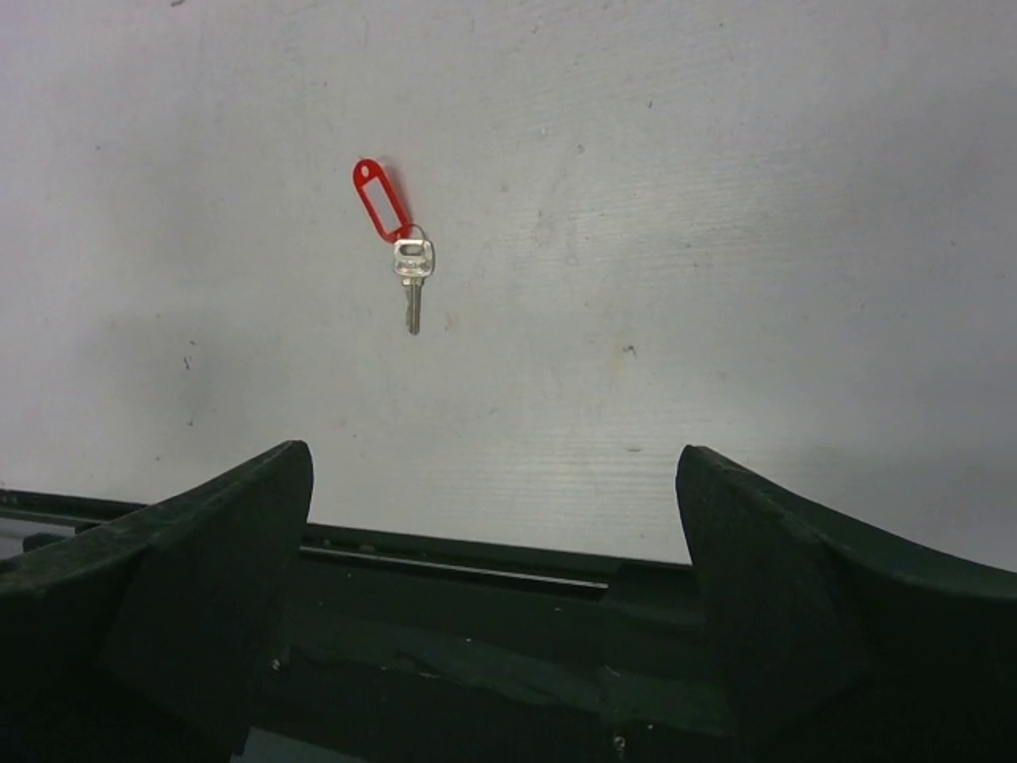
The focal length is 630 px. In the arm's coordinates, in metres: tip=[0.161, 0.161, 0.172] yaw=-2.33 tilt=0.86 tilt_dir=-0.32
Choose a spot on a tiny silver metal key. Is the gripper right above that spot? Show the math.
Tiny silver metal key: pixel (415, 253)
Where the gripper would land: (655, 383)
Gap right in the image ≈ -0.136 m
Gap up in the image ≈ 0.067 m
Image right, in the arm's axes = (cos(yaw), sin(yaw)) = (cos(-2.33), sin(-2.33)) = (-0.688, -0.725)
Image up, in the arm's axes = (-sin(yaw), cos(yaw)) = (0.725, -0.688)
Move = gap right × image right + gap up × image up = -0.136 × (-0.688, -0.725) + 0.067 × (0.725, -0.688) = (0.142, 0.053) m
Target = tip + move = (0.161, 0.161) + (0.142, 0.053) = (0.303, 0.214) m
Distance to move = √(0.142² + 0.053²) = 0.152 m
Lined up (within 0.02 m)? 0.152 ≥ 0.02, so no
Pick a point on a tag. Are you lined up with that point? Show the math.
Tag: pixel (390, 218)
Where the gripper would land: (655, 383)
Gap right in the image ≈ -0.151 m
Gap up in the image ≈ 0.087 m
Image right, in the arm's axes = (cos(yaw), sin(yaw)) = (cos(-2.33), sin(-2.33)) = (-0.688, -0.725)
Image up, in the arm's axes = (-sin(yaw), cos(yaw)) = (0.725, -0.688)
Move = gap right × image right + gap up × image up = -0.151 × (-0.688, -0.725) + 0.087 × (0.725, -0.688) = (0.167, 0.050) m
Target = tip + move = (0.161, 0.161) + (0.167, 0.050) = (0.328, 0.211) m
Distance to move = √(0.167² + 0.050²) = 0.174 m
Lined up (within 0.02 m)? 0.174 ≥ 0.02, so no
